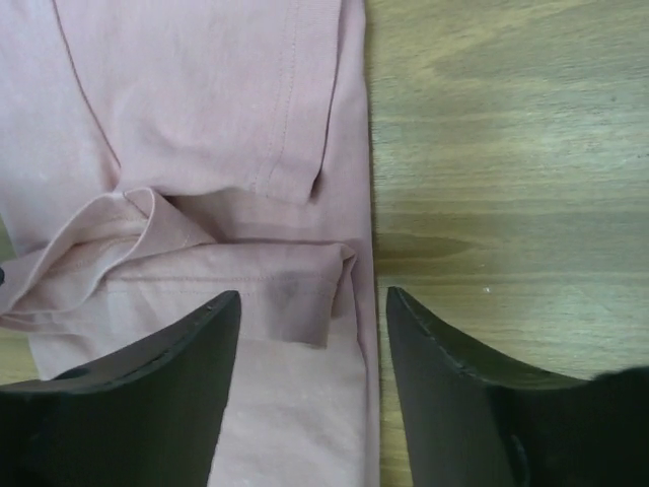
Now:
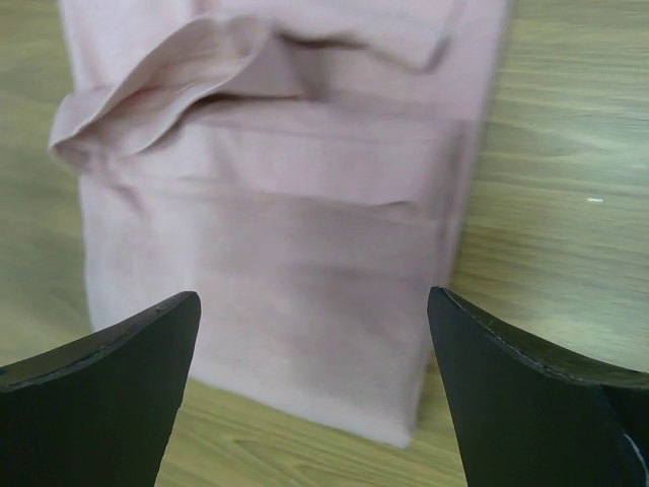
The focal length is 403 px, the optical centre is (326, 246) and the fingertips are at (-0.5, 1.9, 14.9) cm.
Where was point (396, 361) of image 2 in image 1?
[343, 468]
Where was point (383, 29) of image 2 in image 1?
[261, 180]
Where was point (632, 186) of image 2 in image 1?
[516, 274]
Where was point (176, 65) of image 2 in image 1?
[92, 228]
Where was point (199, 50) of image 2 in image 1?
[108, 215]
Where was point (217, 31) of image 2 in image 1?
[118, 203]
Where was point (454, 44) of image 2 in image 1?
[327, 178]
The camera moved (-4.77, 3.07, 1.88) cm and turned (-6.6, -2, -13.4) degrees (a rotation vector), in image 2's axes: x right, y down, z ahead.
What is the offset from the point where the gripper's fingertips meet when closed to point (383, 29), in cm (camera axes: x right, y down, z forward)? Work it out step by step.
Match in image 1: (261, 180)
Lens distortion: small
With the camera's turn undone = (261, 180) rotated by (6.6, 2, 13.4) degrees = (297, 120)
Parallax in y = 120 - 29 = 91 px
Pixels from centre = 120 - 246 = -126 px
Depth = (focal length · move down - pixels from centre · move ahead) / parallax = (403 · 3.07 - (-126) · 1.88) / 91 = (1237.21 - (-236.88)) / 91 = 1474.09 / 91 = 16.2 cm
Right of the camera = (x - centre x) · depth / focal length = (383 - 326) · 16.2 / 403 = 2.3 cm
Down from the camera = (y - centre y) · depth / focal length = (29 - 246) · 16.2 / 403 = -8.7 cm
From the fingertips = (right, down, depth) - fingertips = (2.3, -8.7, 16.2) - (-0.5, 1.9, 14.9) = (2.8, -10.6, 1.3) cm
Is that point where the fingertips would close? no
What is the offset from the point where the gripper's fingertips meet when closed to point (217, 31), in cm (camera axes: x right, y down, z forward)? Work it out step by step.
Match in image 1: (118, 203)
Lens distortion: small
With the camera's turn undone = (118, 203) rotated by (6.6, 2, 13.4) degrees = (151, 110)
Parallax in y = 110 - 31 = 79 px
Pixels from centre = 110 - 246 = -136 px
Depth = (focal length · move down - pixels from centre · move ahead) / parallax = (403 · 3.07 - (-136) · 1.88) / 79 = (1237.21 - (-255.68)) / 79 = 1492.89 / 79 = 18.9 cm
Right of the camera = (x - centre x) · depth / focal length = (217 - 326) · 18.9 / 403 = -5.1 cm
Down from the camera = (y - centre y) · depth / focal length = (31 - 246) · 18.9 / 403 = -10.1 cm
From the fingertips = (right, down, depth) - fingertips = (-5.1, -10.1, 18.9) - (-0.5, 1.9, 14.9) = (-4.6, -12.0, 4.0) cm
Is that point where the fingertips would close? no
